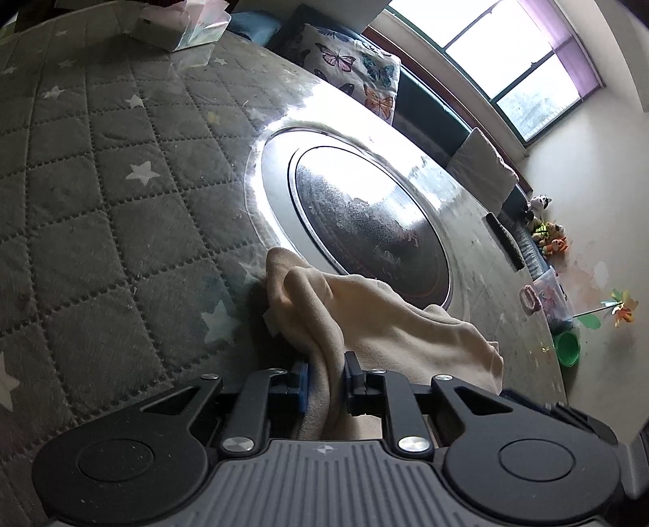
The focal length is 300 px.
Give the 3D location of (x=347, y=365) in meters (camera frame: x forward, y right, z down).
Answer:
(0.131, 0.009, 0.036)

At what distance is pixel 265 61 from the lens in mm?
381

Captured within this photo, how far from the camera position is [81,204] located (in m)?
0.130

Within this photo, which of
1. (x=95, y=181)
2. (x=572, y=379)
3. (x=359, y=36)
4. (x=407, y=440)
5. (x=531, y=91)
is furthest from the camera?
(x=531, y=91)

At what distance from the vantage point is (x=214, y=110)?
0.801 ft

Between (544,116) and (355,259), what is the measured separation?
3.338m

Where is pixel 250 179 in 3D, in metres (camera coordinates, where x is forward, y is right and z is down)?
(0.227, -0.062, -0.085)

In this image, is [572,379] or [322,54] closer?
[322,54]

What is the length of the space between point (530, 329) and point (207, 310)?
1.904ft

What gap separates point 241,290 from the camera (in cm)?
17.5

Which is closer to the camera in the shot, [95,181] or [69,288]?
[69,288]

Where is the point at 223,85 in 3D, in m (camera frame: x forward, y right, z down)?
(0.276, -0.120, -0.230)

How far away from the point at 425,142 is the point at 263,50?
1633 mm

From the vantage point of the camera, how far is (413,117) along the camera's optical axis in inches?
64.57

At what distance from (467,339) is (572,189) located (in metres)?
2.702

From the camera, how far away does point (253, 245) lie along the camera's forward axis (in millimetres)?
196

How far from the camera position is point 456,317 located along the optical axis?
31.7 cm

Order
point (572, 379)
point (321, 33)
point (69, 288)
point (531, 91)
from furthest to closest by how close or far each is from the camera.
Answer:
point (531, 91) > point (572, 379) > point (321, 33) > point (69, 288)

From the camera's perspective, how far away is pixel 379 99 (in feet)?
4.399

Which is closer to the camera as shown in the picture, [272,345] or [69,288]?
[69,288]

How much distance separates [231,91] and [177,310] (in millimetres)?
272

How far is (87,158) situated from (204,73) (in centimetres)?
20.8

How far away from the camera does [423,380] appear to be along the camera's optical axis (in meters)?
0.193
